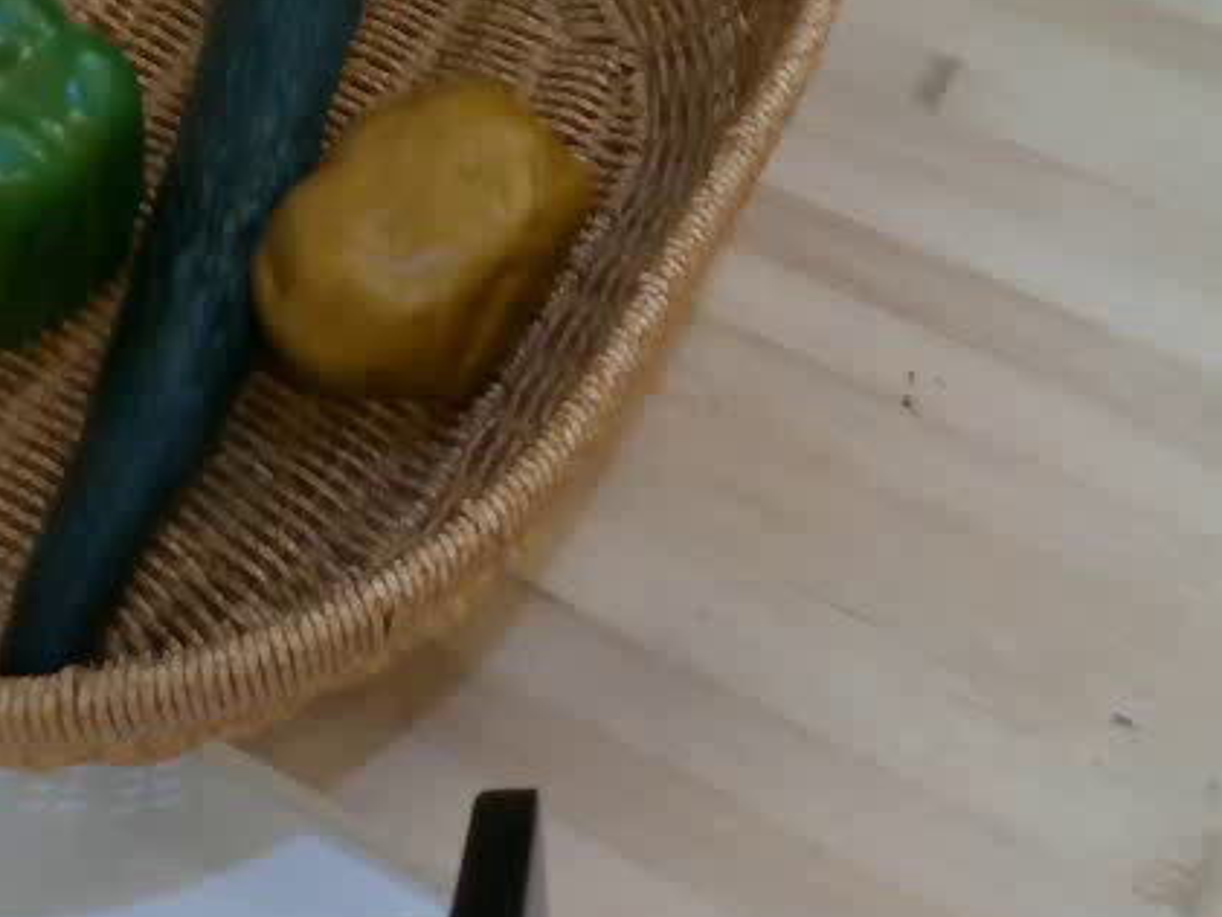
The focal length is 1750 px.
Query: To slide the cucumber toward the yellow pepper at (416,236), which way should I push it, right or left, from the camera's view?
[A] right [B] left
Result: A
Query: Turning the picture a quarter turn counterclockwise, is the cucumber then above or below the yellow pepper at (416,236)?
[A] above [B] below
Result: B
